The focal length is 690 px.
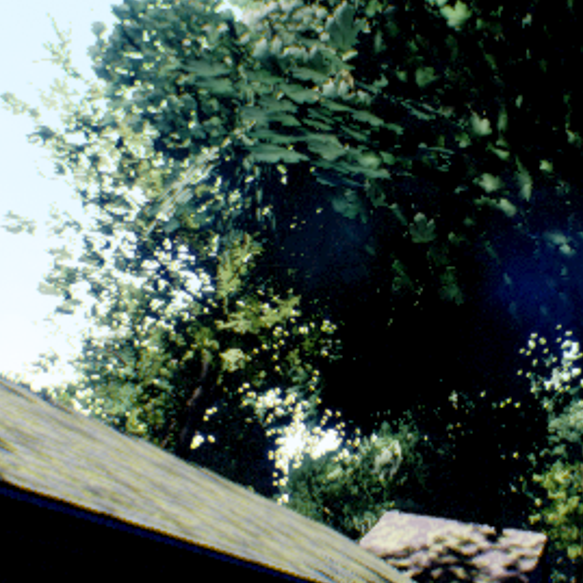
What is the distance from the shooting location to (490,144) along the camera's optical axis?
7207mm

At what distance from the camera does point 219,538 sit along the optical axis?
1055 centimetres

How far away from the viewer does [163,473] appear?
45.9 ft

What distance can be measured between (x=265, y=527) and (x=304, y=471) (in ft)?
226

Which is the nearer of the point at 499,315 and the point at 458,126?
the point at 458,126

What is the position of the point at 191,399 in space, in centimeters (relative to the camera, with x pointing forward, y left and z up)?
(3454, 438, -504)

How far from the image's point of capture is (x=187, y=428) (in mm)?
30290

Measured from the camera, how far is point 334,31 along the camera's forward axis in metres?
11.1

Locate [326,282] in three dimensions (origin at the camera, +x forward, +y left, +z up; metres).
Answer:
(17.13, -0.93, 0.22)

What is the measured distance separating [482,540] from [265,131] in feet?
136

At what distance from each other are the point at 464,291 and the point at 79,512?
5.97m

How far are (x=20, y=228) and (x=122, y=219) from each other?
4.07 metres

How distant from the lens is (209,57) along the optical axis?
11842 mm

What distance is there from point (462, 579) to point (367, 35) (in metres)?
39.8

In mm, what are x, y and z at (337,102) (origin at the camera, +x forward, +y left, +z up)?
(10173, -706, 2788)

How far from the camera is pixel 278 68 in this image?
462 inches

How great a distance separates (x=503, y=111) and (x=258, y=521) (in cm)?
1151

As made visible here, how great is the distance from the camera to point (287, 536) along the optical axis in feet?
50.4

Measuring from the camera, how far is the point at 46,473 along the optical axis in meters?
8.44
